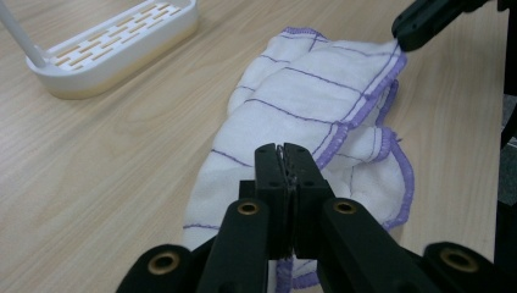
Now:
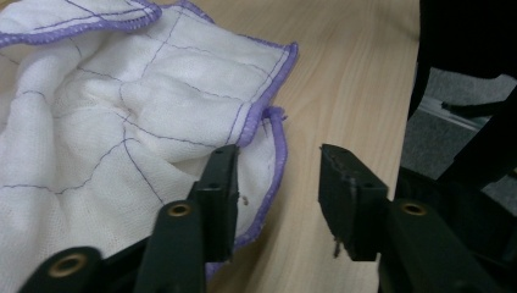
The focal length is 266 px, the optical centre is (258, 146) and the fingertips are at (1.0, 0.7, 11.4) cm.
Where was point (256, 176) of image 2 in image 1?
[390, 182]
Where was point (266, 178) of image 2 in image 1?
[399, 185]
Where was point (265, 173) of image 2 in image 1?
[396, 181]
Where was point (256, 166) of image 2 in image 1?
[388, 175]
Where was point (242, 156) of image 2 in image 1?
[374, 167]
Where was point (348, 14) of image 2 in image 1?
[433, 51]
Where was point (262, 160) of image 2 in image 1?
[392, 171]
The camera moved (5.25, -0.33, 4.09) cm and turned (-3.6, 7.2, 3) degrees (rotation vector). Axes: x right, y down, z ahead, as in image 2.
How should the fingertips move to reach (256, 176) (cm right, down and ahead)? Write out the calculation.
Match in image 1: (390, 182)
Lens distortion: small
Without the rotation = (390, 182) rotated by (3.6, -7.2, -3) degrees = (351, 158)
Parallax in x = 351 - 256 = 95 px
Pixels from centre = 351 - 258 = 93 px
Depth = (focal length × move right - pixels from centre × move ahead) / parallax = (266 × 5.25 - 93 × 4.09) / 95 = (1396.5 - 380.37) / 95 = 1016.13 / 95 = 10.7 cm
Right of the camera = (x - centre x) × depth / focal length = (256 - 258) × 10.7 / 266 = -0.1 cm
Down from the camera = (y - centre y) × depth / focal length = (176 - 146) × 10.7 / 266 = 1.2 cm
From the fingertips = (right, down, depth) - fingertips = (-0.1, 1.2, 10.7) - (1.0, 0.7, 11.4) = (-1.1, 0.5, -0.7) cm
If I closed now, would that point be between the fingertips? yes
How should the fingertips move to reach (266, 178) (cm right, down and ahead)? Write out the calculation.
Match in image 1: (399, 185)
Lens distortion: small
Without the rotation = (399, 185) rotated by (3.6, -7.2, -3) degrees = (359, 160)
Parallax in x = 359 - 266 = 93 px
Pixels from centre = 359 - 258 = 101 px
Depth = (focal length × move right - pixels from centre × move ahead) / parallax = (266 × 5.25 - 101 × 4.09) / 93 = (1396.5 - 413.09) / 93 = 983.41 / 93 = 10.6 cm
Right of the camera = (x - centre x) × depth / focal length = (266 - 258) × 10.6 / 266 = 0.3 cm
Down from the camera = (y - centre y) × depth / focal length = (178 - 146) × 10.6 / 266 = 1.3 cm
From the fingertips = (right, down, depth) - fingertips = (0.3, 1.3, 10.6) - (1.0, 0.7, 11.4) = (-0.7, 0.6, -0.8) cm
If I closed now, would that point be between the fingertips? yes
